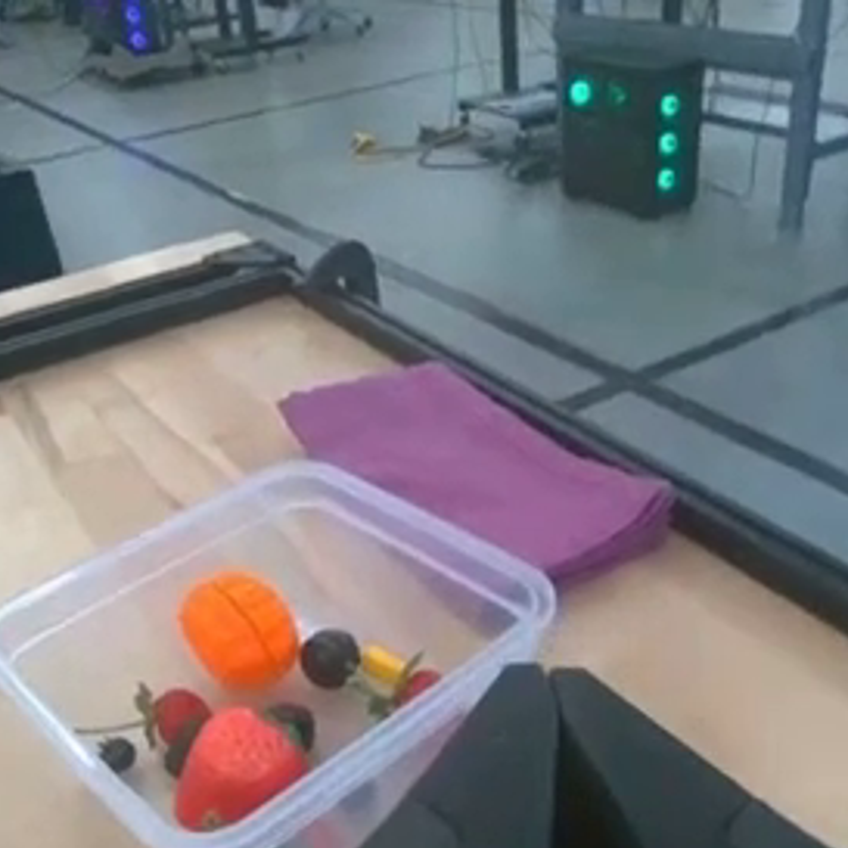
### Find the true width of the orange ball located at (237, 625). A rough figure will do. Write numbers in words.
Five centimetres

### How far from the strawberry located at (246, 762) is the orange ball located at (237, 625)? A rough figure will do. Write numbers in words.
Eight centimetres

